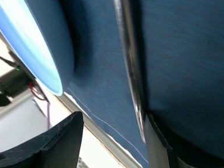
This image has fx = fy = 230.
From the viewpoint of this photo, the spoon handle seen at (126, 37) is 4 inches away.
